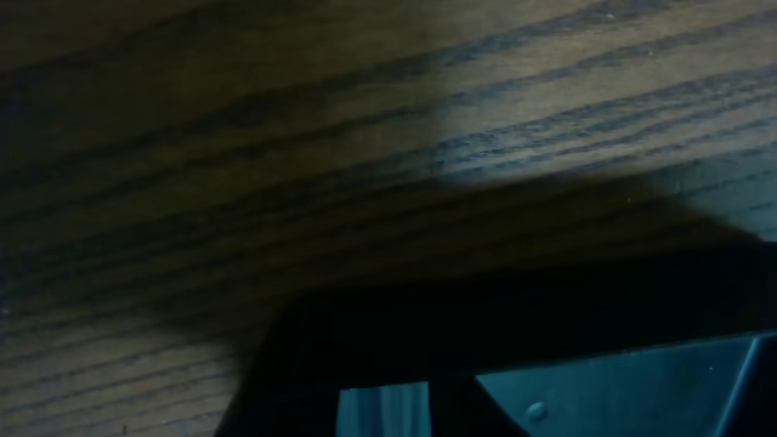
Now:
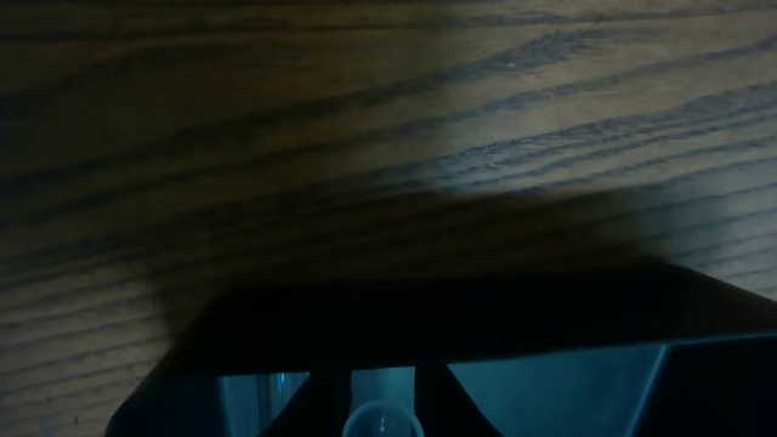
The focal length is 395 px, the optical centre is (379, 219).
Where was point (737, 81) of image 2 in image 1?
out of view
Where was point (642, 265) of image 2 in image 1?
[735, 240]
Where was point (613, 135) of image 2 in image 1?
[713, 95]
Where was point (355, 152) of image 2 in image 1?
[441, 117]
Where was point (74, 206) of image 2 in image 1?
[132, 185]
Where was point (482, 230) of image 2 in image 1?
[571, 203]
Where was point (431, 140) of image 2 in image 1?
[522, 103]
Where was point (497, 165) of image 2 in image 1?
[590, 131]
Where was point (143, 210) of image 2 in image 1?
[208, 188]
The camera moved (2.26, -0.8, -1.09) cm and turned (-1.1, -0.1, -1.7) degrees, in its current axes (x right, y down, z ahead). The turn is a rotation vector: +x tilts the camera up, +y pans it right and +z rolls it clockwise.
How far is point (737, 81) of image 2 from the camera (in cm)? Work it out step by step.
Same point in image 1: out of view, so can't triangulate
Depth ≈ 11.7 cm
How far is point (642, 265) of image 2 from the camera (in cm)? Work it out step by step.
Same point in image 1: (735, 240)
Lens distortion: small
Without the rotation = (735, 240) rotated by (1.1, 0.1, 1.7) degrees = (735, 243)
Shift in x = 735 − 642 = 93 px
Pixels from centre = 735 − 379 = 356 px
Depth = (focal length × move right − pixels from centre × move ahead) / shift = (395 × 2.26 − 356 × (-1.09)) / 93 = (892.7 − (-388.04)) / 93 = 1280.74 / 93 = 13.8 cm
